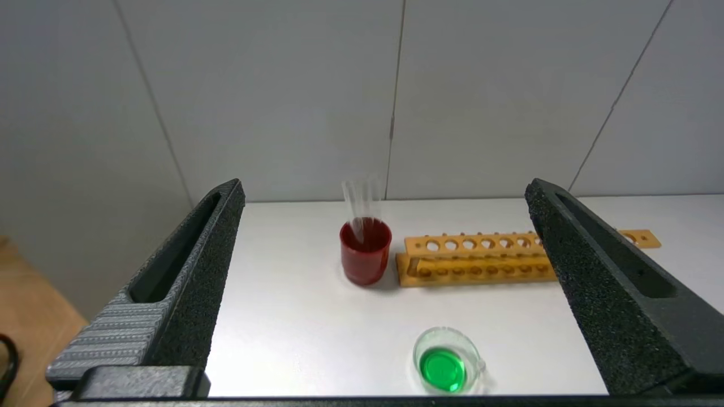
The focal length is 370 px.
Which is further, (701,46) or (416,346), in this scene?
(701,46)

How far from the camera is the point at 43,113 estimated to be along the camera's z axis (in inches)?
23.72

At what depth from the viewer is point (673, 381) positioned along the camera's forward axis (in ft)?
0.212

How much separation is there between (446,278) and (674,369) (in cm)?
56.2

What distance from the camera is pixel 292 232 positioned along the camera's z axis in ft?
2.323

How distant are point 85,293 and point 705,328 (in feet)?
3.930

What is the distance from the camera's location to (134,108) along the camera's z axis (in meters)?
0.607

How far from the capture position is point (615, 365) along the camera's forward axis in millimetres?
80

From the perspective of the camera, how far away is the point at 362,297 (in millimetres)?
598

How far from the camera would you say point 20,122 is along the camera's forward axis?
0.611 m

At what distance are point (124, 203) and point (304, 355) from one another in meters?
0.508

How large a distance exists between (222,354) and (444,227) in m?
0.444

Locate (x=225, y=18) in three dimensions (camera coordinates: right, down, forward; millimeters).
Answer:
(-190, -262, 521)

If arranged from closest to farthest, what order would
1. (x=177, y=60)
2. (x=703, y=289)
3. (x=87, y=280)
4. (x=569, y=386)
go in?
(x=569, y=386)
(x=177, y=60)
(x=703, y=289)
(x=87, y=280)

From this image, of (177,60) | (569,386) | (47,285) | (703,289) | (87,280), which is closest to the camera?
(569,386)

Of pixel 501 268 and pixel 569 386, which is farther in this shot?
pixel 501 268

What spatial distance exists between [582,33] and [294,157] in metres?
0.514

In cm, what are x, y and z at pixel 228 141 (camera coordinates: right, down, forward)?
(-23.6, -10.8, 66.4)

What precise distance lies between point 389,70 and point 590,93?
0.346 metres

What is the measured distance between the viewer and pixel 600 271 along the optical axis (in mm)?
85

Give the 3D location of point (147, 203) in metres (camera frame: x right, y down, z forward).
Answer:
(-0.435, 0.006, 0.749)

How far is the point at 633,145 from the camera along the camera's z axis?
2.276 ft

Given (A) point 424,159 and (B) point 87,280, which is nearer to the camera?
(A) point 424,159
